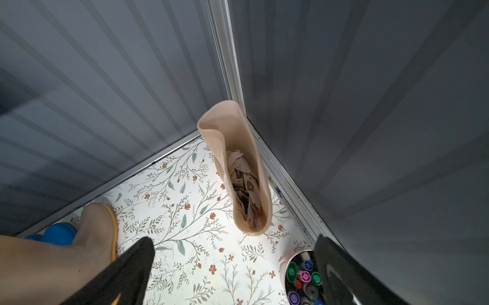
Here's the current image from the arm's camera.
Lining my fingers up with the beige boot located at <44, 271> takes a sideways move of 0.32m left.
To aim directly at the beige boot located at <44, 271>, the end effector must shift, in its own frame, down.
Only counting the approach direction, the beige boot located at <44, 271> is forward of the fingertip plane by 0.10m.
